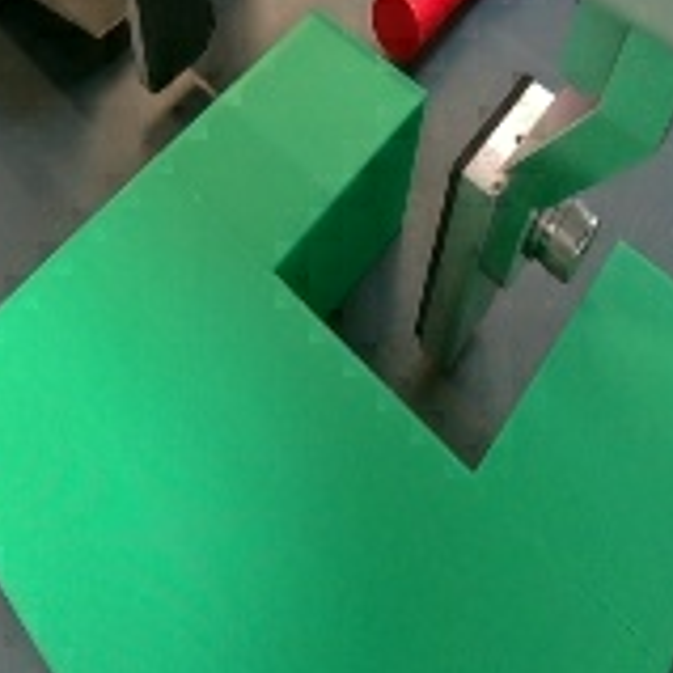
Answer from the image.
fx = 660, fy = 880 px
Which is more close to camera, the point at (514, 476) or the point at (531, 19)?
Answer: The point at (514, 476)
Give the depth of the point at (184, 459) relative to the camera.
Answer: 96 mm
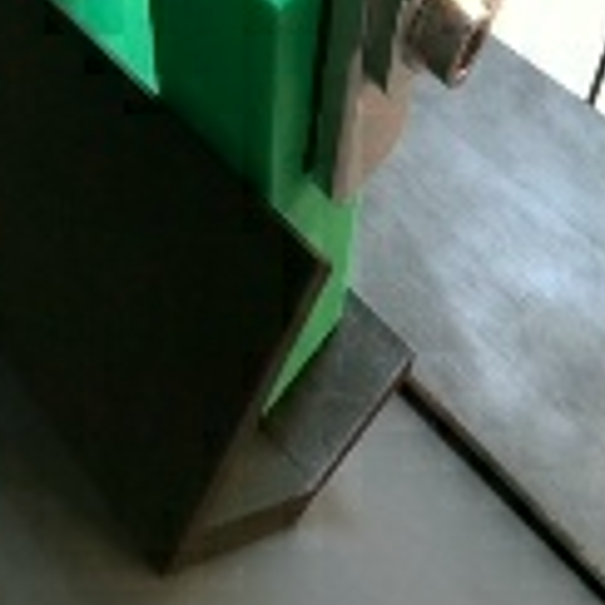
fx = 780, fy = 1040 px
Which is more close to camera, the fixture seen at (81, 270) or the point at (324, 22)?
Answer: The point at (324, 22)
Give the depth of the point at (324, 161) relative to the camera.
Answer: 127 mm
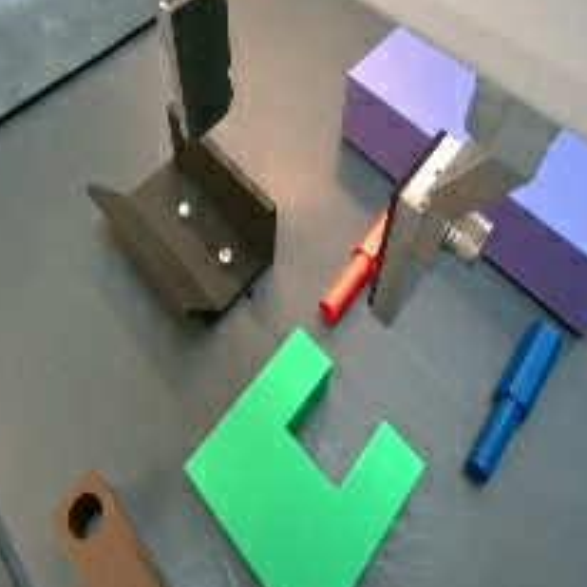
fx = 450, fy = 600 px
Which is more close to camera, the point at (29, 58) or the point at (505, 229)?
Answer: The point at (505, 229)
Give the depth of the fixture seen at (189, 232) relative to the camera.
Answer: 354 mm
